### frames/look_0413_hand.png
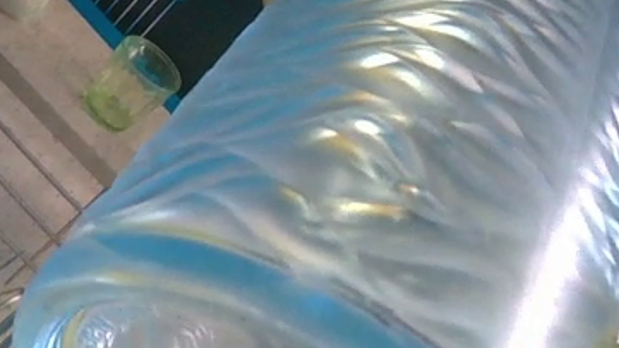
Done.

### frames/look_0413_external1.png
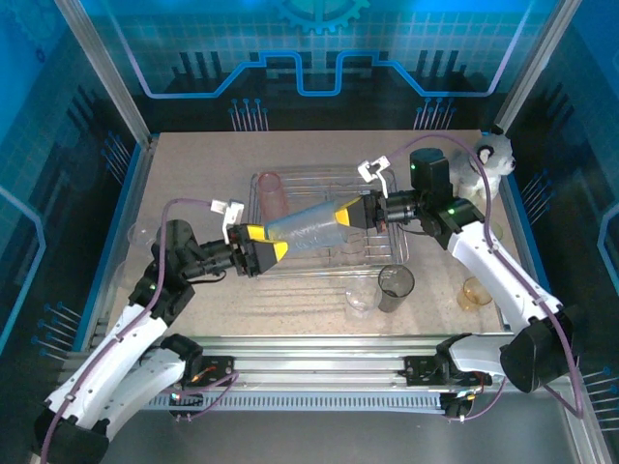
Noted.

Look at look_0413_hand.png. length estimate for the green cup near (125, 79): 10 centimeters
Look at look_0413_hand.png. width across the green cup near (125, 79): 6 centimeters
